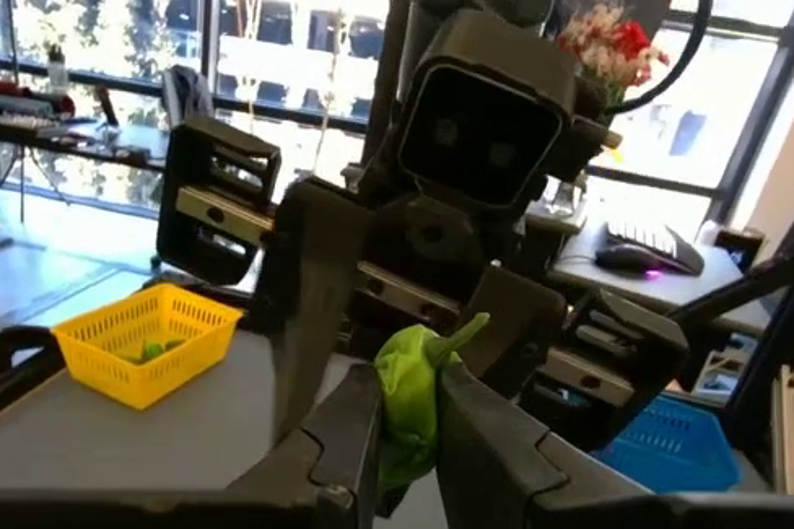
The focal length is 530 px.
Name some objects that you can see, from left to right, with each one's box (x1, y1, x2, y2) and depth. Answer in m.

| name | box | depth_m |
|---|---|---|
| black computer mouse | [596, 244, 665, 273] | 0.939 |
| black keyboard | [607, 218, 705, 275] | 1.026 |

